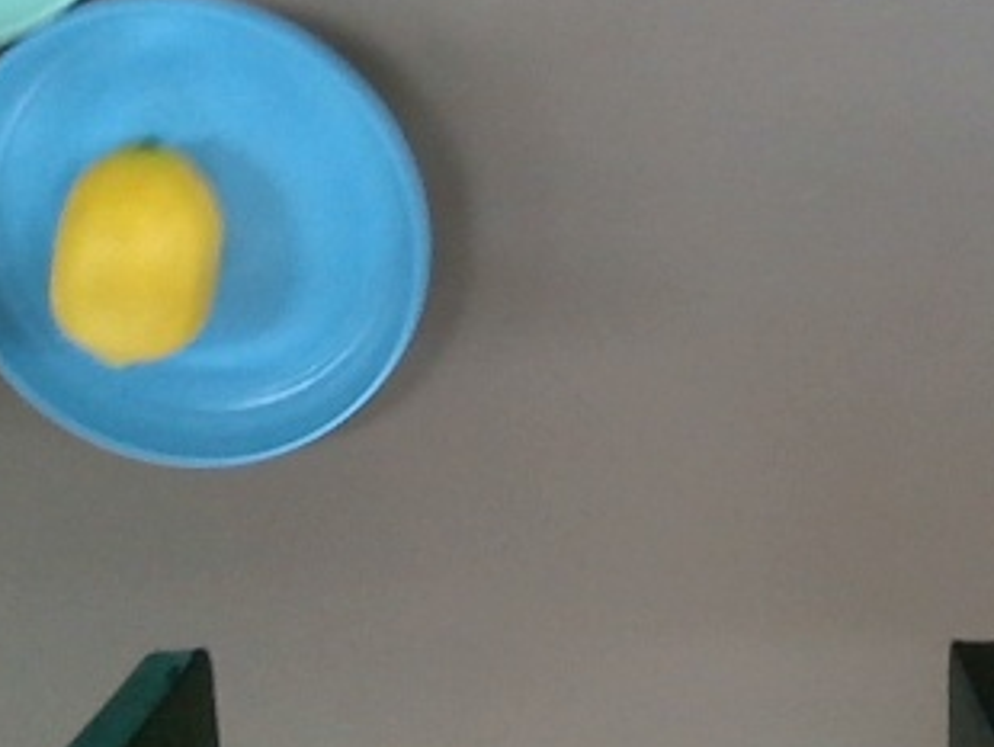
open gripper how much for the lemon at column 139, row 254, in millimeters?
60 millimeters

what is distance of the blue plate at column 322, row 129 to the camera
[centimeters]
50.3 centimeters

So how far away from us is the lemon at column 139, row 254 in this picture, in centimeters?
46.6 centimeters

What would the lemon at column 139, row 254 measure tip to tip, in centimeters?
8.8 centimeters

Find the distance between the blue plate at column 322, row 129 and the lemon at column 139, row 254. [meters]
0.086 meters

